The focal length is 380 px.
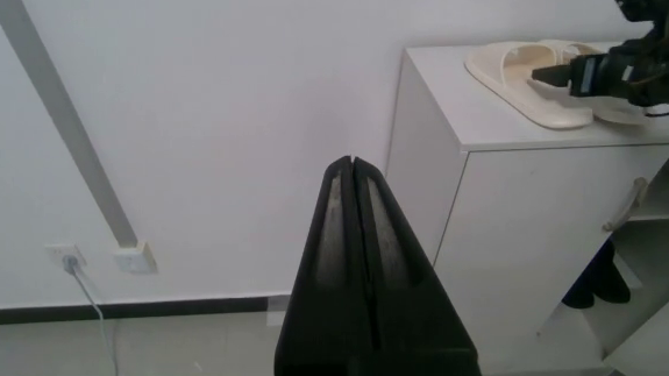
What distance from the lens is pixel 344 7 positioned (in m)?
0.569

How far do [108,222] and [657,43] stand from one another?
0.886 m

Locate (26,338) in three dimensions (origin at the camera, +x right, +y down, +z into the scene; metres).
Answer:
(-0.829, 0.404, 0.993)

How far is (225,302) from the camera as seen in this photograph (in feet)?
3.364

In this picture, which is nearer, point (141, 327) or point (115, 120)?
point (115, 120)

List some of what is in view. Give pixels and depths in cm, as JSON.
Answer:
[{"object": "slim door handle", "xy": [632, 204], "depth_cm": 48.6}]

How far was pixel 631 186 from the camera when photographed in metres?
0.481

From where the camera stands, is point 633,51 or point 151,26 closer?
point 633,51

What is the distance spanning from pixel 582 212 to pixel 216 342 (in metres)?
0.893

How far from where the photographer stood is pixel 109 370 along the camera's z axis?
94.4cm

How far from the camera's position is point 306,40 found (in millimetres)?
592

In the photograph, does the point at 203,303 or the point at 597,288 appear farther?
the point at 203,303

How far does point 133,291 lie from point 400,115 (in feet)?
2.653

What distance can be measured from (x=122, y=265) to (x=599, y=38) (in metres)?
1.056

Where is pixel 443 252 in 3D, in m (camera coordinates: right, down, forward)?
(0.145, 0.085, 0.516)

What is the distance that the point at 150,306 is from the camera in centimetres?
100.9

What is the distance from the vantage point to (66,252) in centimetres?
84.7

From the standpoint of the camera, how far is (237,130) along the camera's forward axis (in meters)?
0.683
